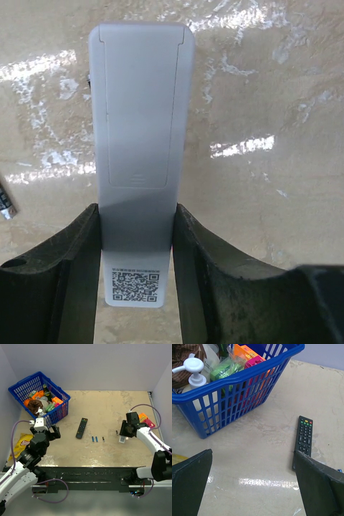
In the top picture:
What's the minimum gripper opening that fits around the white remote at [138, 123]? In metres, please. 0.035 metres wide.
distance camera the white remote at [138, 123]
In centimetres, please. Estimated at 10.8 centimetres.
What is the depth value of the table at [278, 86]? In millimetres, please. 178 millimetres from the camera.
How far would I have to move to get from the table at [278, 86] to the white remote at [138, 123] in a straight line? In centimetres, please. The distance is about 11.8 centimetres.
